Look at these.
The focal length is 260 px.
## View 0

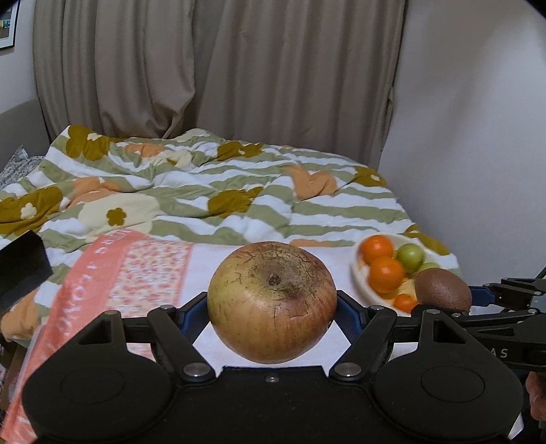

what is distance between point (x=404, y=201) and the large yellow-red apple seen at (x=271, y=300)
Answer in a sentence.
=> The Euclidean distance from point (x=404, y=201) to the large yellow-red apple seen at (x=271, y=300) measures 128.1 cm.
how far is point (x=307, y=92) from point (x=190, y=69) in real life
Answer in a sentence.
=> Measured point to point, point (x=190, y=69) and point (x=307, y=92) are 64.3 cm apart.
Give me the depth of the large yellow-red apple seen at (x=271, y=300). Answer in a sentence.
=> The distance between the lens and the large yellow-red apple seen at (x=271, y=300) is 10.9 cm.
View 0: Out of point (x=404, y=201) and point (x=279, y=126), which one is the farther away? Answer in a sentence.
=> Of the pair point (x=404, y=201) and point (x=279, y=126), the one farther out is point (x=279, y=126).
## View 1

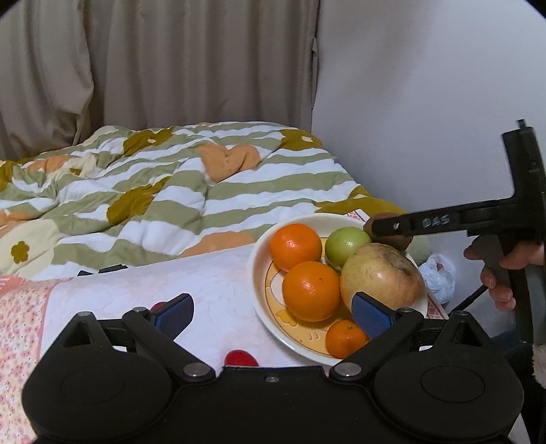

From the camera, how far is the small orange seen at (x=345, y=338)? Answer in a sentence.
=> By my estimate, the small orange seen at (x=345, y=338) is 19.8 cm from the camera.
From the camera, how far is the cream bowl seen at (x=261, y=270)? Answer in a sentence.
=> Along the camera's viewing axis, the cream bowl seen at (x=261, y=270) is 27.0 cm out.
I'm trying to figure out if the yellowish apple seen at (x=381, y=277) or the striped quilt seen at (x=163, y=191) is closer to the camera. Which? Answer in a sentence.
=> Comparing the yellowish apple seen at (x=381, y=277) with the striped quilt seen at (x=163, y=191), the nearer to the camera is the yellowish apple.
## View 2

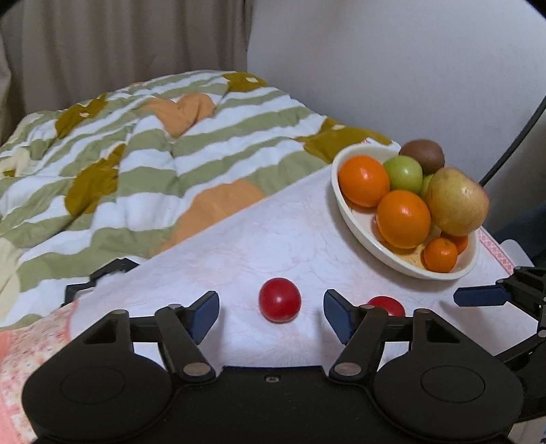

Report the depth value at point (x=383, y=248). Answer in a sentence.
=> The camera sees point (x=383, y=248) at a depth of 20.0 cm.
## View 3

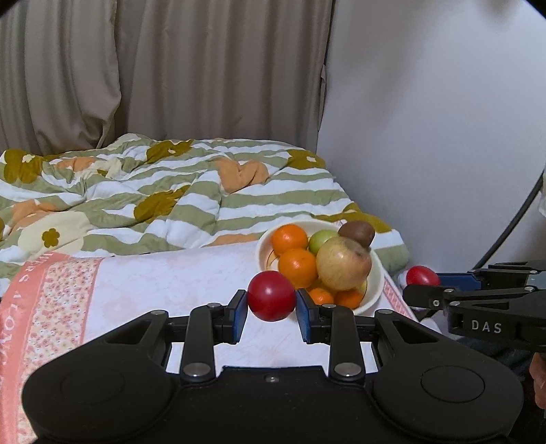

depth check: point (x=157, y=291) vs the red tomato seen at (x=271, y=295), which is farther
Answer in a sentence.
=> Ranking point (x=157, y=291) and the red tomato seen at (x=271, y=295) by depth, the farther comes out as point (x=157, y=291).
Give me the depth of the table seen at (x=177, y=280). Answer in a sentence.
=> The table seen at (x=177, y=280) sits 35.0 cm from the camera.
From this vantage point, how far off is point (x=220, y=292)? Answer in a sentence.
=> By my estimate, point (x=220, y=292) is 34.5 cm from the camera.
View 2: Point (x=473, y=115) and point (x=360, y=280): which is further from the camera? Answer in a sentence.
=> Of point (x=473, y=115) and point (x=360, y=280), the one farther from the camera is point (x=473, y=115).
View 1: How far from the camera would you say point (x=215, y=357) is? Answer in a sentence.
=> Looking through the camera, point (x=215, y=357) is about 20.8 cm away.
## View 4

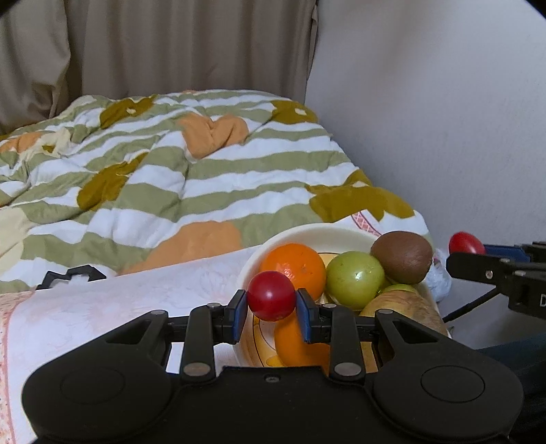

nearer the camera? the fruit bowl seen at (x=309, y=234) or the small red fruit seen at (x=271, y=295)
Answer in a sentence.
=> Between the fruit bowl seen at (x=309, y=234) and the small red fruit seen at (x=271, y=295), the one that comes first in depth is the small red fruit.
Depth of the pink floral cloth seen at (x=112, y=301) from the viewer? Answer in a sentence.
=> The depth of the pink floral cloth seen at (x=112, y=301) is 20.3 cm.
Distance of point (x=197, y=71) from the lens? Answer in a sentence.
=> In camera coordinates, point (x=197, y=71) has a depth of 103.1 cm.
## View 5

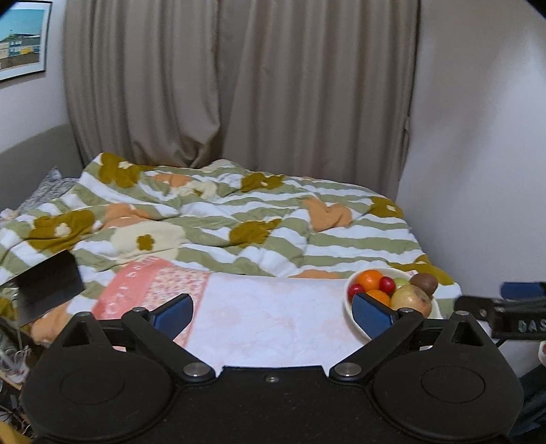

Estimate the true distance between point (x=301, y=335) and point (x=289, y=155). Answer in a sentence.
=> Point (x=301, y=335) and point (x=289, y=155) sit about 129.1 cm from each other.
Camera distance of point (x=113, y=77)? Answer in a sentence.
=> The camera is separated from point (x=113, y=77) by 112.6 cm.
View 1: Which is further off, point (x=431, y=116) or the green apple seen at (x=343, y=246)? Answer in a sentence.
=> Comparing point (x=431, y=116) with the green apple seen at (x=343, y=246), the object at greater depth is point (x=431, y=116).
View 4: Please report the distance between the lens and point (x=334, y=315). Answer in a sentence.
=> Along the camera's viewing axis, point (x=334, y=315) is 9.9 cm out.
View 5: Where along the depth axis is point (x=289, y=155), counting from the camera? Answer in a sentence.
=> Point (x=289, y=155) is at a depth of 153.5 cm.
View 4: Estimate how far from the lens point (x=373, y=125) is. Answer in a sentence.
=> Seen from the camera, point (x=373, y=125) lies at a depth of 81.8 cm.
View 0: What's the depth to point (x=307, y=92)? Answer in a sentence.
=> The estimated depth of point (x=307, y=92) from the camera is 130.5 cm.
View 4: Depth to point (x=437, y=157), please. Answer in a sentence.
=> Seen from the camera, point (x=437, y=157) lies at a depth of 61.0 cm.
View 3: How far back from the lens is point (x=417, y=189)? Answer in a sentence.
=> The estimated depth of point (x=417, y=189) from the camera is 80.2 cm.
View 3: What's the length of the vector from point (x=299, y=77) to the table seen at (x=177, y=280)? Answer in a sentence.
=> The vector from point (x=299, y=77) to the table seen at (x=177, y=280) has a length of 134.2 cm.
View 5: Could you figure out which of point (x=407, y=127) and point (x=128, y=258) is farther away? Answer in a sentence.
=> Of point (x=407, y=127) and point (x=128, y=258), the one sitting further away is point (x=407, y=127).
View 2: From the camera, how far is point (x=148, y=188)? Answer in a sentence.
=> In camera coordinates, point (x=148, y=188) has a depth of 43.8 cm.
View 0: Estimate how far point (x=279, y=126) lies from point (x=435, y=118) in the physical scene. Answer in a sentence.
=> From point (x=435, y=118) to point (x=279, y=126) it is 86.2 cm.
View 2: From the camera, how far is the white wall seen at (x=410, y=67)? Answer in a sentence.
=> The picture puts the white wall seen at (x=410, y=67) at a depth of 59.6 cm.
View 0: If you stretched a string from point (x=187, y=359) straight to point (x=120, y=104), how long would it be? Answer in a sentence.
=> Point (x=187, y=359) and point (x=120, y=104) sit about 148.8 cm from each other.
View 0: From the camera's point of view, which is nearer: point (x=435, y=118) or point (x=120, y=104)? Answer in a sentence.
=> Comparing point (x=435, y=118) with point (x=120, y=104), the nearer to the camera is point (x=435, y=118).
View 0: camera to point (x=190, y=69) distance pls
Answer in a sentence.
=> The camera's distance to point (x=190, y=69) comes out to 106.6 cm.
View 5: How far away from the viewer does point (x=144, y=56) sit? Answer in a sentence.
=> The range from the camera to point (x=144, y=56) is 107.9 cm.
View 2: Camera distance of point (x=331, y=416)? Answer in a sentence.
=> Looking through the camera, point (x=331, y=416) is about 4.3 cm away.
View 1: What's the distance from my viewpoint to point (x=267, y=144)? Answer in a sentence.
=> Seen from the camera, point (x=267, y=144) lies at a depth of 93.9 cm.
